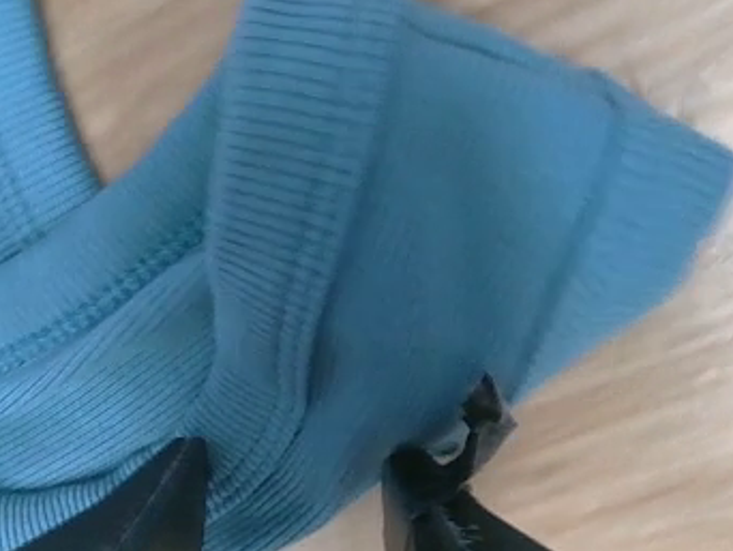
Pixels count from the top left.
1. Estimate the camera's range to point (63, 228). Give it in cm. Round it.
About 15 centimeters
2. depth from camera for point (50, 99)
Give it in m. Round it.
About 0.14 meters
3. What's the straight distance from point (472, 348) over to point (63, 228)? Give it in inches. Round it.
About 3 inches
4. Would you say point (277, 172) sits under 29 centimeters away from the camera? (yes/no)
Yes
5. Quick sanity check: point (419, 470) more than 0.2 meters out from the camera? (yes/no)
No
